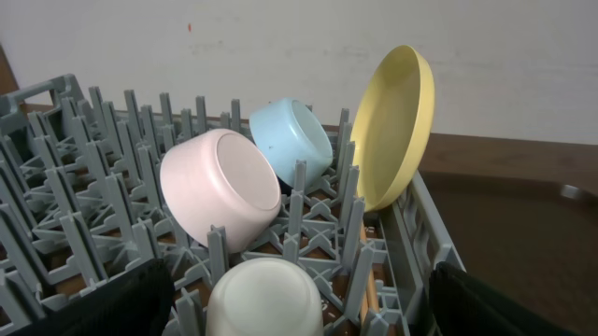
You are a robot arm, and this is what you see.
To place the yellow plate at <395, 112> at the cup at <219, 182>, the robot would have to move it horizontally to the left in the image.
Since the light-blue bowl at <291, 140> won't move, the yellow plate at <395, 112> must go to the left in the image to meet it.
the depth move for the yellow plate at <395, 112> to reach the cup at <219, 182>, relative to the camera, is closer
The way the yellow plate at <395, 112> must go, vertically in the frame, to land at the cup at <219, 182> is down.
